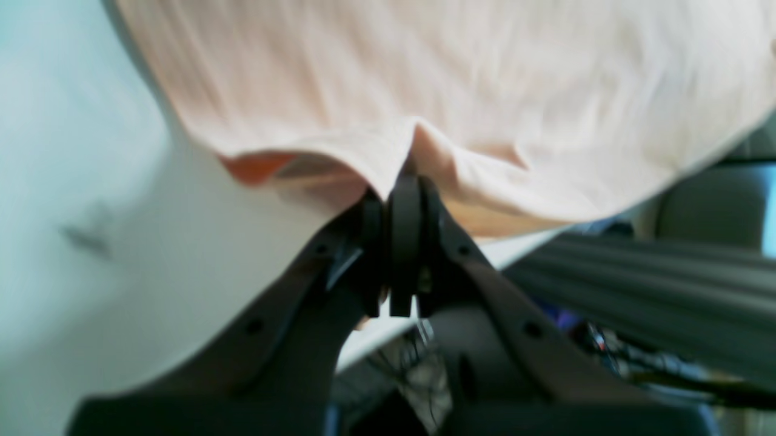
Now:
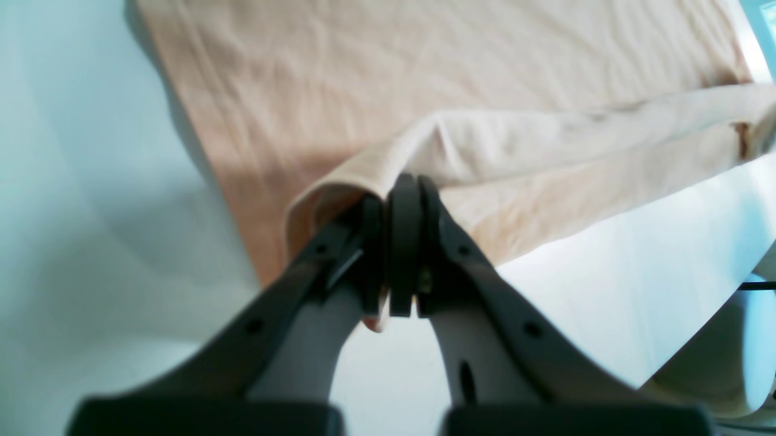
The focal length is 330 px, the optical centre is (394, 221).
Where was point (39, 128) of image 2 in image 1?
out of view
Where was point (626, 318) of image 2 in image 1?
[620, 110]
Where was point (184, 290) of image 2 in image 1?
out of view
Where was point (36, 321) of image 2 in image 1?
out of view
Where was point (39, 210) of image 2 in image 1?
out of view
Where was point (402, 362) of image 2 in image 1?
[318, 115]
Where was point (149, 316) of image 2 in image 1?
out of view
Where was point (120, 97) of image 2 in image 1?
out of view
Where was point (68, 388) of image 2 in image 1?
out of view
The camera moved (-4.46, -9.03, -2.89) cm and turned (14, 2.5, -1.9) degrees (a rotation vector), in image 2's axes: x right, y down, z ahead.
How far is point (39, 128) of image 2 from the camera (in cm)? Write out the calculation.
Match in image 1: out of view, so can't triangulate
Depth by eye ≈ 14.1 cm
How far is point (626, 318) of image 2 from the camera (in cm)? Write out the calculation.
Match in image 1: (620, 110)
Lens distortion: small
With the camera's turn undone = (620, 110) rotated by (-14, -2.5, 1.9) degrees = (592, 203)
Shift in y = 203 - 318 = -115 px
Pixels from centre = 203 - 221 = -18 px
Depth = (focal length × move down - pixels from centre × move ahead) / shift = (330 × (-9.03) - (-18) × (-2.89)) / (-115) = (-2979.9 - 52.02) / (-115) = -3031.92 / (-115) = 26.4 cm
